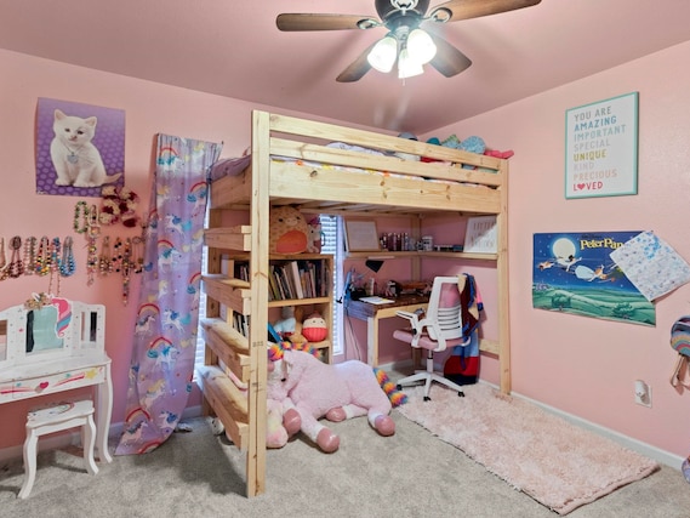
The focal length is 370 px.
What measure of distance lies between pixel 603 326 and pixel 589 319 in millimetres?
89

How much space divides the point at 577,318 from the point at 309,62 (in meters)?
2.41

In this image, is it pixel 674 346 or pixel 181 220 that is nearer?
pixel 674 346

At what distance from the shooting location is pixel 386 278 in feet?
12.1

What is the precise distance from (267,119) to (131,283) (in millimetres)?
1501

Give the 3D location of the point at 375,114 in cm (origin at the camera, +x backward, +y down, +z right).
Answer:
(-320, -124, 26)

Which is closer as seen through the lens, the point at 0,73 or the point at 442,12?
the point at 442,12

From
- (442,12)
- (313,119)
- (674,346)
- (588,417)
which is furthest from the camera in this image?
(313,119)

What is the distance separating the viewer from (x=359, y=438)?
2.37m

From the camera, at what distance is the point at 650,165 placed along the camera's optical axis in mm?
2123

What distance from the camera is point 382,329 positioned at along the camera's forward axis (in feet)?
12.0

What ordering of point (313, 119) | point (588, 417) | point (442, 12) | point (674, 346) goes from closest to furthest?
1. point (442, 12)
2. point (674, 346)
3. point (588, 417)
4. point (313, 119)

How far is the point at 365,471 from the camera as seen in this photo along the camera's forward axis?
202cm

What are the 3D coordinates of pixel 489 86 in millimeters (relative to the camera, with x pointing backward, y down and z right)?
(-2576, -1206, 1014)

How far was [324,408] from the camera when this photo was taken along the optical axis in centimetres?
260

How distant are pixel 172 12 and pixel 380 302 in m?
2.29

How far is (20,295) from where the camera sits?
2267 millimetres

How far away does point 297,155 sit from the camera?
2.02 metres

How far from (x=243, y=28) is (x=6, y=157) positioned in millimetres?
1576

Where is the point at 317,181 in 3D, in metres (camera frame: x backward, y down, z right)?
(-2.06, -0.43, -0.15)

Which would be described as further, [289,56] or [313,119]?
[313,119]

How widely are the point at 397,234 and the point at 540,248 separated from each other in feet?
4.51

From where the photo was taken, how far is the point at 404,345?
378cm
